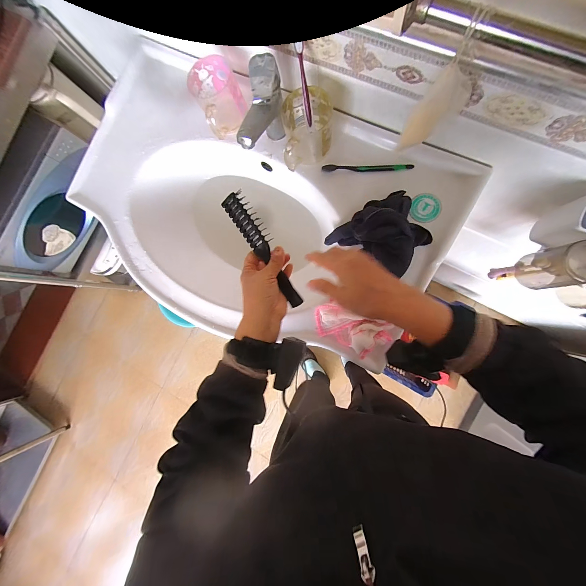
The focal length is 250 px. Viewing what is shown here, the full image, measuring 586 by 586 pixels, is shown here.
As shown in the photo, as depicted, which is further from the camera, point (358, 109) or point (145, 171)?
point (145, 171)

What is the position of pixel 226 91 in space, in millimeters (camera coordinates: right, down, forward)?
(-120, -361, 441)

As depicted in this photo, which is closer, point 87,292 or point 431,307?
point 431,307

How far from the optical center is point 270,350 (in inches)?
13.07

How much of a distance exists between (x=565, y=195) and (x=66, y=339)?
2240mm

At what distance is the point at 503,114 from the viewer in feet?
1.113

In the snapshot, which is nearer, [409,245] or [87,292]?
[409,245]

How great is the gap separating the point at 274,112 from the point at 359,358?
0.463m

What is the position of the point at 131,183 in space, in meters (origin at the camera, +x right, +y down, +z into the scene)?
(-0.374, -0.254, 0.572)

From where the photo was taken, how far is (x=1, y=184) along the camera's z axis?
0.739 metres

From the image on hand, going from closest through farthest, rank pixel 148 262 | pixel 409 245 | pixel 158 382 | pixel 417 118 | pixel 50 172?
pixel 417 118, pixel 409 245, pixel 148 262, pixel 50 172, pixel 158 382

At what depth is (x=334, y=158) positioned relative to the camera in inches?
18.99

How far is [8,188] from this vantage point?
0.757m

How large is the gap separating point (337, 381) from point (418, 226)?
1.002 meters

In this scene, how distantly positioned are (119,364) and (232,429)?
61.85 inches

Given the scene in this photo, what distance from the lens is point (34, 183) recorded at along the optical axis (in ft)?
2.627

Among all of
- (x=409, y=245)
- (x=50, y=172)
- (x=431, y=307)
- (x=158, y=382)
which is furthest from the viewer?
(x=158, y=382)

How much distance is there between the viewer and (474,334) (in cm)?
25.8

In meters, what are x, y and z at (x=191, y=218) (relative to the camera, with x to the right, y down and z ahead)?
(-0.242, -0.180, 0.590)

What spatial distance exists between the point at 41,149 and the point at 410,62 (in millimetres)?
1068

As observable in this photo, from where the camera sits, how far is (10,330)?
1591 millimetres

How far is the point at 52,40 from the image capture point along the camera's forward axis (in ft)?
2.270

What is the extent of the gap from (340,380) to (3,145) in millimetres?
1501
